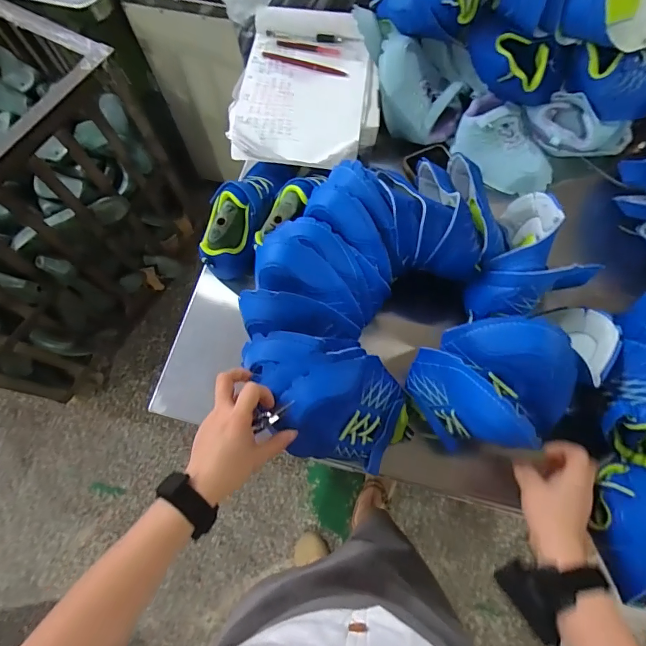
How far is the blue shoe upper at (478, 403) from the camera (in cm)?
45.9
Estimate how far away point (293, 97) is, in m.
0.616
